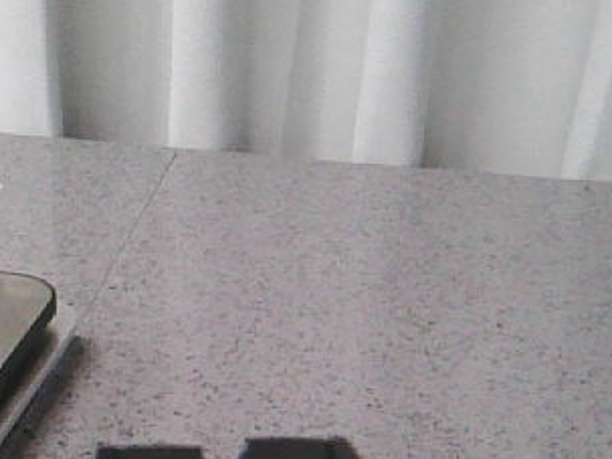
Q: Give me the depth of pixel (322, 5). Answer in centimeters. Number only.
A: 68.5
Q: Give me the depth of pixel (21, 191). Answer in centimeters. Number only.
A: 60.7
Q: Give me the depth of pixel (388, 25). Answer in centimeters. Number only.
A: 66.0
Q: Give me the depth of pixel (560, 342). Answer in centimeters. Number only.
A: 48.9
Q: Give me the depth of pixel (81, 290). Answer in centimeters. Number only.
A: 49.8
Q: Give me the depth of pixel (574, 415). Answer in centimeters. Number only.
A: 43.3
